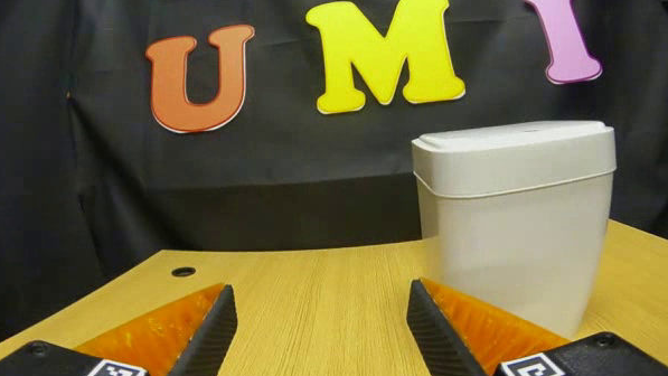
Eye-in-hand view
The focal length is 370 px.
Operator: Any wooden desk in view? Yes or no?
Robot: yes
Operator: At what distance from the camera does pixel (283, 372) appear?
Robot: 35.6 cm
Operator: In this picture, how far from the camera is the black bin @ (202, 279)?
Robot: black bin not found
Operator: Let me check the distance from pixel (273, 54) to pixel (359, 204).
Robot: 42.7 cm
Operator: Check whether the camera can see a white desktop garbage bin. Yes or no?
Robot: yes
